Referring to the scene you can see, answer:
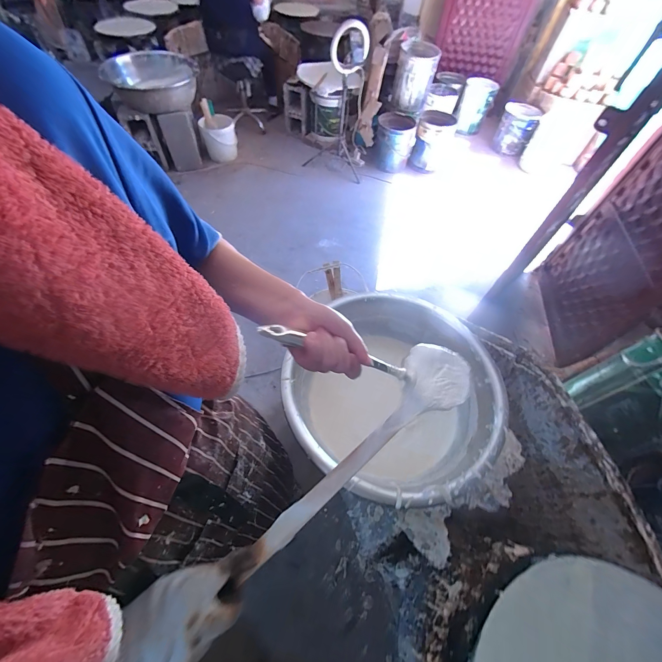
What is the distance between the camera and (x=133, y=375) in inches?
7.13

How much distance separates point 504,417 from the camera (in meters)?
0.682

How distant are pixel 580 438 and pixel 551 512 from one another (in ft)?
0.975

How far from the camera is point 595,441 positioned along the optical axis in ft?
2.389

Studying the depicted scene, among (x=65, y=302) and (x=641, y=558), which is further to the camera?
(x=641, y=558)

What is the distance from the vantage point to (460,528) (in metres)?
1.238

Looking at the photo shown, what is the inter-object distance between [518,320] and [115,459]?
7.249 feet

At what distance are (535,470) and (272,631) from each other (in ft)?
3.402

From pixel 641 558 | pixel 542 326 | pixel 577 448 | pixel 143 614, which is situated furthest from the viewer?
pixel 542 326

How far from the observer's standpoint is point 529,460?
0.958 m

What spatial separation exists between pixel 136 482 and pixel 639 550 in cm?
96.6

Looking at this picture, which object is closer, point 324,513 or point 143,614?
point 143,614

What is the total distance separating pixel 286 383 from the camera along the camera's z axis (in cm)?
66.5

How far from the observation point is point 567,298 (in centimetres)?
173.4

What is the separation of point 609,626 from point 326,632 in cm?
97.0

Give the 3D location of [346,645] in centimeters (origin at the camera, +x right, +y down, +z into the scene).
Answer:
(5.2, 105.6, 102.8)

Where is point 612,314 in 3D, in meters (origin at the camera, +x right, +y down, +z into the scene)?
(1.319, -0.079, 1.432)

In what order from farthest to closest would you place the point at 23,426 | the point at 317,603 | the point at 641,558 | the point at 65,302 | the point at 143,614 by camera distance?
the point at 317,603, the point at 641,558, the point at 143,614, the point at 23,426, the point at 65,302

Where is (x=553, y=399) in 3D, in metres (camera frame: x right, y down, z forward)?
(0.596, 0.185, 0.822)

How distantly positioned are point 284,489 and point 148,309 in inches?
26.99

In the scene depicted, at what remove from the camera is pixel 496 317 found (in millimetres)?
2038

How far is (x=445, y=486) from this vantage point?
0.591 metres

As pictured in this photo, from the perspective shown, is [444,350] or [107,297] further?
[444,350]
